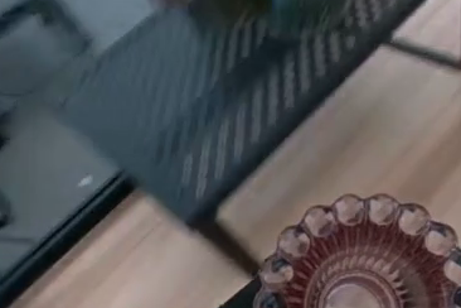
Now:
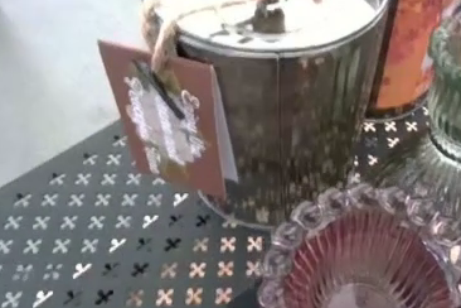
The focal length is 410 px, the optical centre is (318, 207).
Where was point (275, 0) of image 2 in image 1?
out of view
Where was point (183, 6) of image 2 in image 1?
out of view
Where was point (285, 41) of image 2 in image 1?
out of view
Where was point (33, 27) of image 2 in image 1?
hidden
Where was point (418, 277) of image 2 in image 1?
on the gripper
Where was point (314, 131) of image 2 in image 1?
out of view
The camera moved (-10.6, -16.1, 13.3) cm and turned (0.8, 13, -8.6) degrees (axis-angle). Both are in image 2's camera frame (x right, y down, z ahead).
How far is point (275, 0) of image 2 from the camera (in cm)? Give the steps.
In image 1: out of view, so can't triangulate
Estimated depth ~ 12.4 cm
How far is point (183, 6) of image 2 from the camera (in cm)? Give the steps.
In image 1: out of view, so can't triangulate
Estimated depth ~ 11.0 cm
